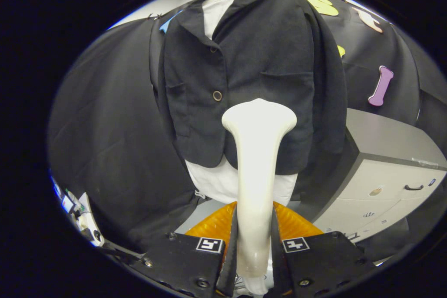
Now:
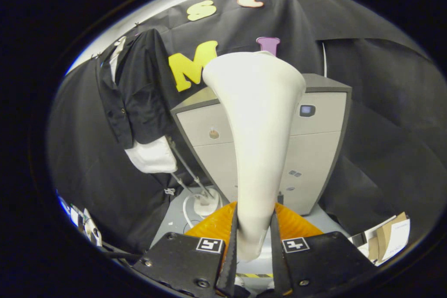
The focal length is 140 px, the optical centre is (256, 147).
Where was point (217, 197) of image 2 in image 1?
hidden
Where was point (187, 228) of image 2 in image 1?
hidden
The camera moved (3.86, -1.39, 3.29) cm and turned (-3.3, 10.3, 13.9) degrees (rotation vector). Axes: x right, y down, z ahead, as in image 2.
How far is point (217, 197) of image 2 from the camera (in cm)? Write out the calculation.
In image 1: hidden, so can't triangulate
Estimated depth: about 49.4 cm
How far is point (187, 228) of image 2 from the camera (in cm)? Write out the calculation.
In image 1: hidden, so can't triangulate
Estimated depth: about 41.9 cm
